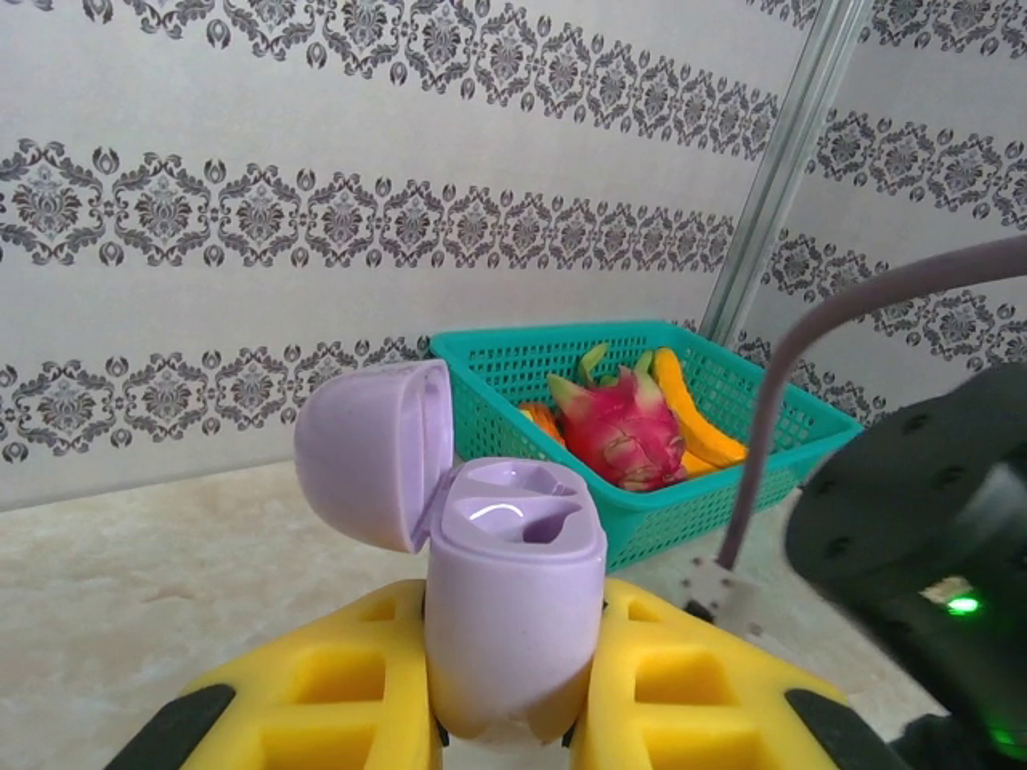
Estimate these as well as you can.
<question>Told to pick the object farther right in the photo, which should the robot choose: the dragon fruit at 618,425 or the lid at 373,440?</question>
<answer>The dragon fruit.</answer>
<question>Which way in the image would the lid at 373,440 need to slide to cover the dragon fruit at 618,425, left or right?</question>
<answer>Right.</answer>
